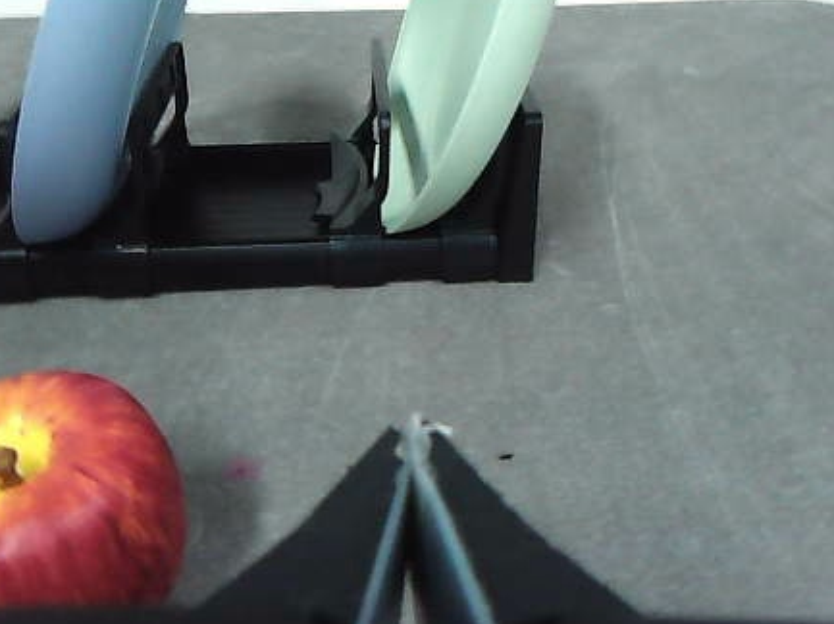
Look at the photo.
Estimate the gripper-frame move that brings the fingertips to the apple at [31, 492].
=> left 9.1 centimeters / down 4.8 centimeters / forward 5.8 centimeters
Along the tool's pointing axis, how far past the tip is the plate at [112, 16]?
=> 19.0 centimeters
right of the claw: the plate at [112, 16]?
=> no
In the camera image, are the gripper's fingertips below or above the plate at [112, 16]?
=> below
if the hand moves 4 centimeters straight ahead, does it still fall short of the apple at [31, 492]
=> yes
